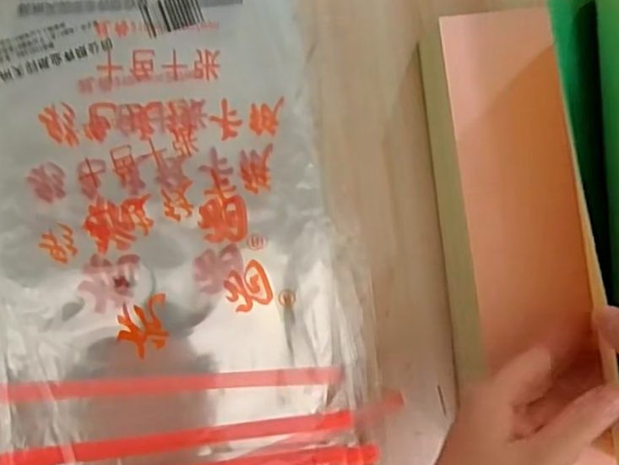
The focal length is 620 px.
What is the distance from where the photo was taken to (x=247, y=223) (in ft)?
1.37

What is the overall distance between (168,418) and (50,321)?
0.10m

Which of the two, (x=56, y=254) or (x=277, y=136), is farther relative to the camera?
(x=277, y=136)

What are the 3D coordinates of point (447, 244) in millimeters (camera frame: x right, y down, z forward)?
(91, 9, 443)

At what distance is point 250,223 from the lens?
419 mm

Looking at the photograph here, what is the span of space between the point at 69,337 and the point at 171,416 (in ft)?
0.28

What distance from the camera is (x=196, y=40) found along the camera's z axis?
0.43 metres

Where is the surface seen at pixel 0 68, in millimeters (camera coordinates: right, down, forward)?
(-206, -110, 393)

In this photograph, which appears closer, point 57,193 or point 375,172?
point 57,193

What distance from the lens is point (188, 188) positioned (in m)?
0.41

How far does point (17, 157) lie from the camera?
0.39m

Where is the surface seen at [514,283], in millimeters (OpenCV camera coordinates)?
(119, 32, 392)

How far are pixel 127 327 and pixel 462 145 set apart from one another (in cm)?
24.3

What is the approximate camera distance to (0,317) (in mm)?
369

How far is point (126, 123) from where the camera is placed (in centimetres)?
41.1

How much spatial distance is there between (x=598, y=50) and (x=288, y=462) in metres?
0.32

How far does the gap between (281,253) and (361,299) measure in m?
0.06

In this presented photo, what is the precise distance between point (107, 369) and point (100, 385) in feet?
0.04

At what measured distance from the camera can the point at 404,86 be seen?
18.10 inches

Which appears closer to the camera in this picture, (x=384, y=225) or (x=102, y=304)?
(x=102, y=304)

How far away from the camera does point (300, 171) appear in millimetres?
429
